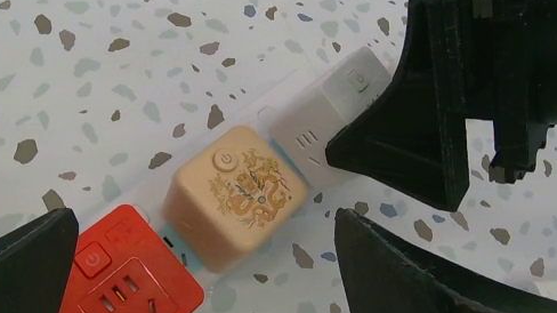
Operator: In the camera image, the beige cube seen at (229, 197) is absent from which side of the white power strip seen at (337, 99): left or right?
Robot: right
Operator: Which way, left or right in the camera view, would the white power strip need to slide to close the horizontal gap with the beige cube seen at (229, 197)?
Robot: left
